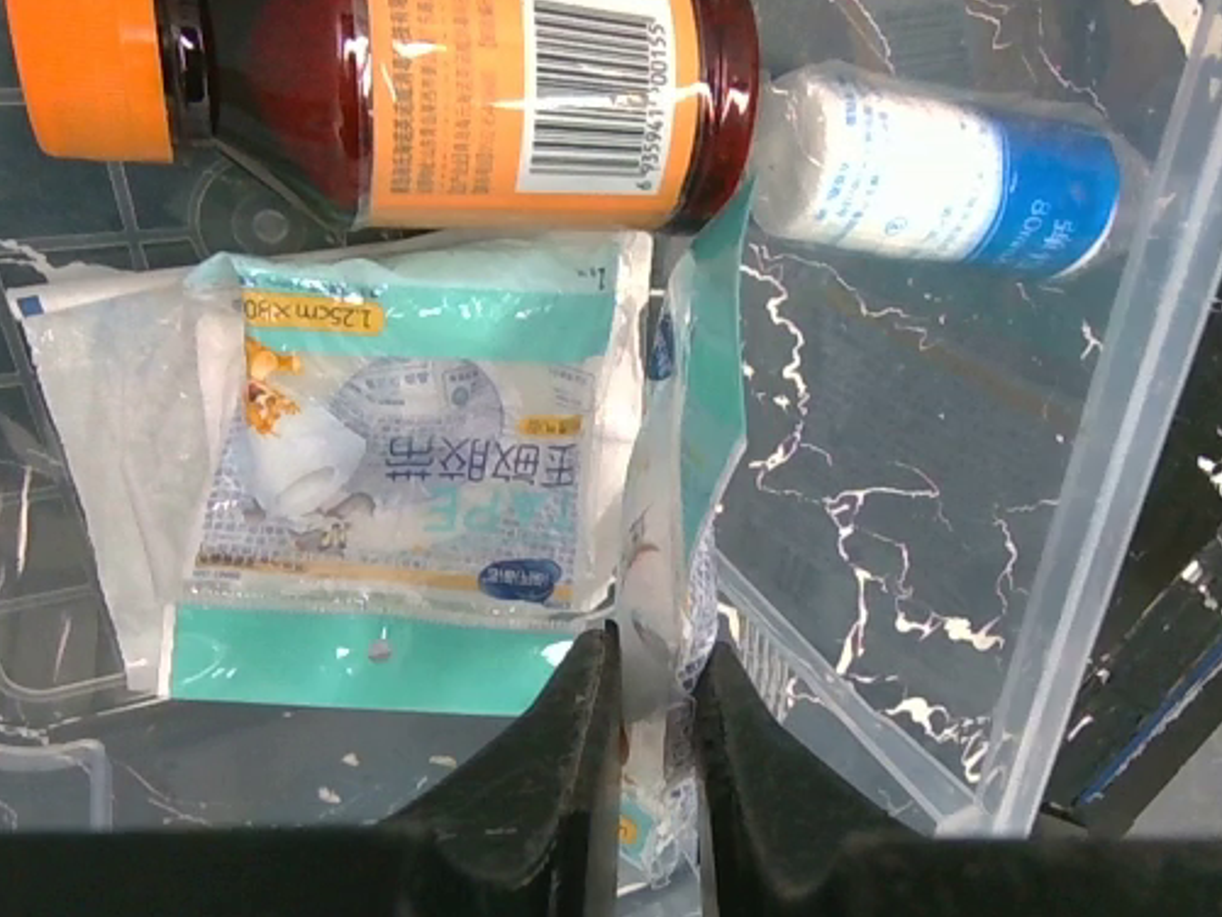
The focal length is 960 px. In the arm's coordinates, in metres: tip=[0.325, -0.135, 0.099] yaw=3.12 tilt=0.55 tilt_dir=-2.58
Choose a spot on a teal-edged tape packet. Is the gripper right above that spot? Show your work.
Teal-edged tape packet: pixel (398, 471)
Spot straight below the gripper: (555, 518)
Gap right in the image ~ -0.026 m
Gap up in the image ~ 0.012 m
Image right, in the arm's axes = (cos(yaw), sin(yaw)) = (cos(3.12), sin(3.12)) = (-1.000, 0.022)
Image up, in the arm's axes = (-sin(yaw), cos(yaw)) = (-0.022, -1.000)
Move = gap right * image right + gap up * image up = -0.026 * (-1.000, 0.022) + 0.012 * (-0.022, -1.000) = (0.026, -0.013) m
New position = tip + move = (0.325, -0.135) + (0.026, -0.013) = (0.351, -0.148) m
Length of the move = sqrt(0.026**2 + (-0.013)**2) = 0.029 m
Lined up (within 0.02 m)? 0.029 >= 0.02, so no
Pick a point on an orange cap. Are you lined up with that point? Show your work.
Orange cap: pixel (89, 52)
Spot straight below the gripper: (555, 518)
Gap right in the image ~ -0.055 m
Gap up in the image ~ 0.084 m
Image right, in the arm's axes = (cos(yaw), sin(yaw)) = (cos(3.12), sin(3.12)) = (-1.000, 0.022)
Image up, in the arm's axes = (-sin(yaw), cos(yaw)) = (-0.022, -1.000)
Move = gap right * image right + gap up * image up = -0.055 * (-1.000, 0.022) + 0.084 * (-0.022, -1.000) = (0.053, -0.085) m
New position = tip + move = (0.325, -0.135) + (0.053, -0.085) = (0.378, -0.220) m
Length of the move = sqrt(0.053**2 + (-0.085)**2) = 0.100 m
Lined up (within 0.02 m)? 0.100 >= 0.02, so no
